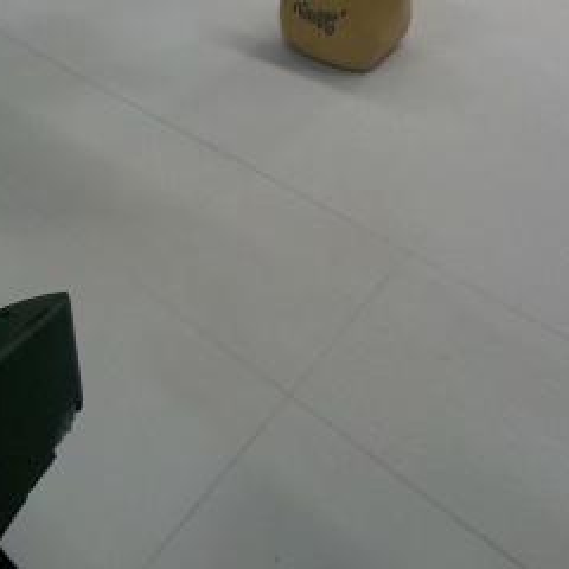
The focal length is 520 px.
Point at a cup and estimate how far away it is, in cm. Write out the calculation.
Location: (347, 29)
Edge pixels: (283, 36), (404, 36)
Apparent size = 404 - 283 = 121 px
Actual size ≈ 7.8 cm
Distance from the camera = focal length · actual size / apparent size = 520 · 7.8 / 121 = 33.5 cm
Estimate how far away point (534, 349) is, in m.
0.218
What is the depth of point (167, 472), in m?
0.198
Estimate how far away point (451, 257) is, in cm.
24.6
